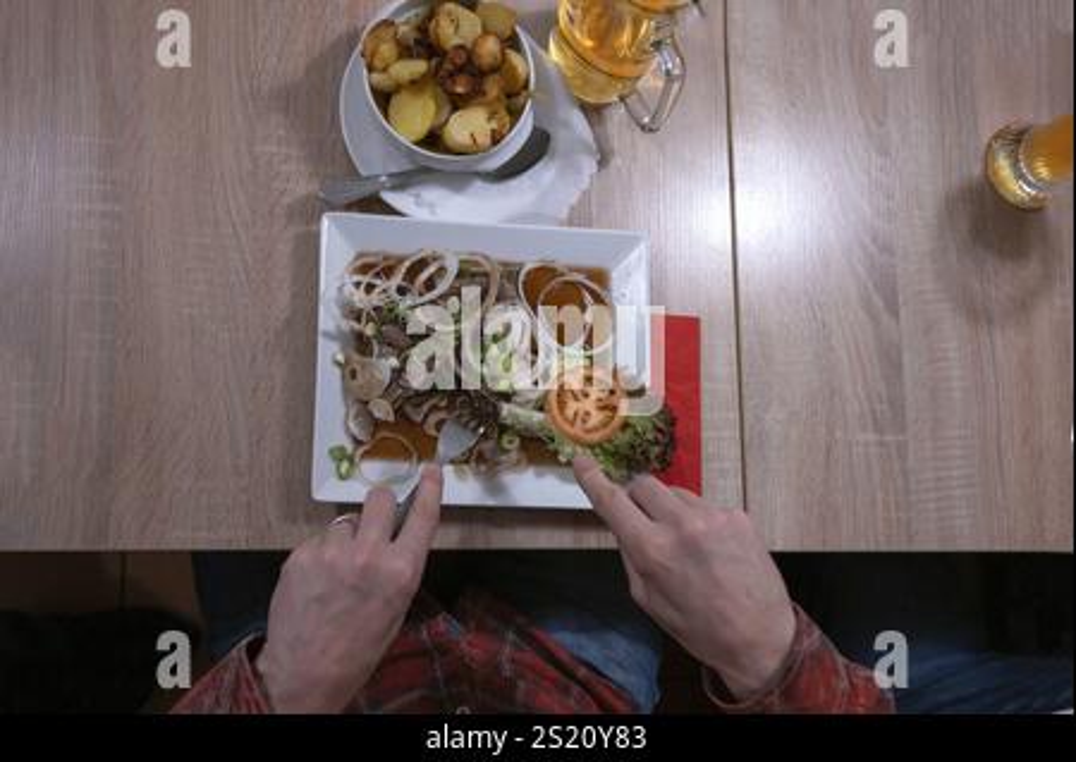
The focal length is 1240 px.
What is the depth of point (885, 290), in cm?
109.2
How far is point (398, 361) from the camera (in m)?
1.014
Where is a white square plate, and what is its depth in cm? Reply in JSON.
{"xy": [498, 247], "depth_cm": 104.0}
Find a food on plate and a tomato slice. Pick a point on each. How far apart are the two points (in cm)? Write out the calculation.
Food on plate: at (486, 366), depth ≈ 102.1 cm
Tomato slice: at (587, 404), depth ≈ 103.4 cm
Offset across the image ≈ 8.9 cm
Depth offset = 103.4 − 102.1 = 1.3 cm
Total distance = √(offset across the image² + depth offset²) = √(8.9² + 1.3²) = 9.0 cm
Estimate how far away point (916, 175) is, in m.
1.107
